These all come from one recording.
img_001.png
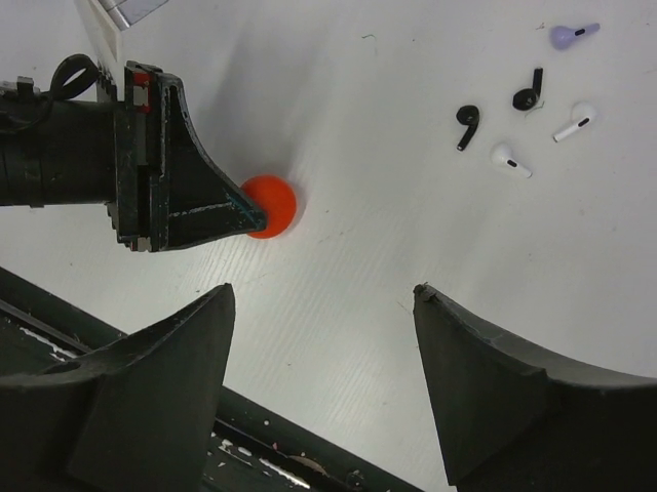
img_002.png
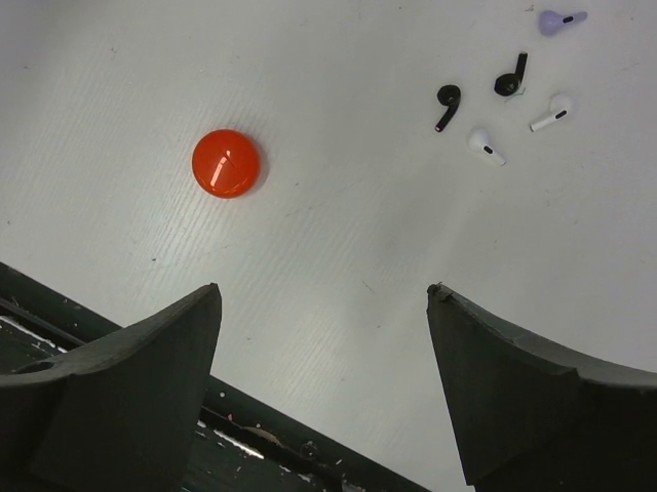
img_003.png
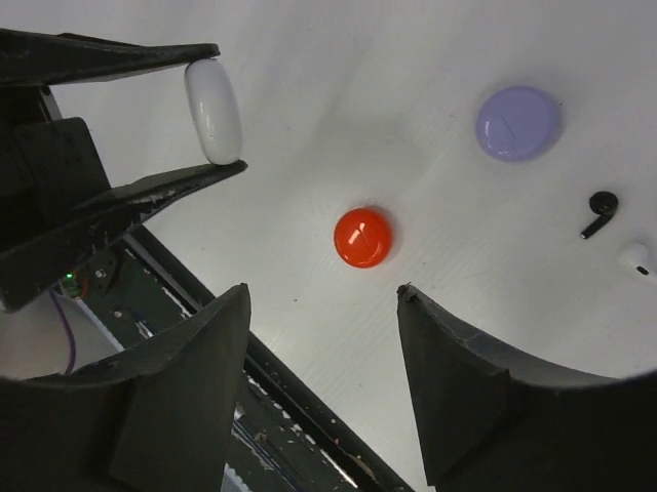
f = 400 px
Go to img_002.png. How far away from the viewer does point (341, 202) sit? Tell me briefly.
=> Depth: 304 mm.
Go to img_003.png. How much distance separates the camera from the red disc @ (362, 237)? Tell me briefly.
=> Roughly 319 mm.
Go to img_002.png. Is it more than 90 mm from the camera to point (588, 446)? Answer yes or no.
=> No
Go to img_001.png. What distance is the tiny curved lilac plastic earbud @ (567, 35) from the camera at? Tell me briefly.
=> Around 278 mm.
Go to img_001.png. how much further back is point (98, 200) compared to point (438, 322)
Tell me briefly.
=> by 100 mm
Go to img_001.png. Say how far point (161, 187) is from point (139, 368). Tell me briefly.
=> About 166 mm.
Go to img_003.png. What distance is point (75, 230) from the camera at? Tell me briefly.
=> Maybe 159 mm.
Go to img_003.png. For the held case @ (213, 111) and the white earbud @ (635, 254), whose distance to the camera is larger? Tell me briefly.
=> The more distant is the white earbud.
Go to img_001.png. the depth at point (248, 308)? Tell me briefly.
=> It's about 332 mm away.
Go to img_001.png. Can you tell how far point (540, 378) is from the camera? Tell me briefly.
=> Its depth is about 64 mm.
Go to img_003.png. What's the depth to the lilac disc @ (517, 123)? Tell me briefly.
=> Approximately 259 mm.
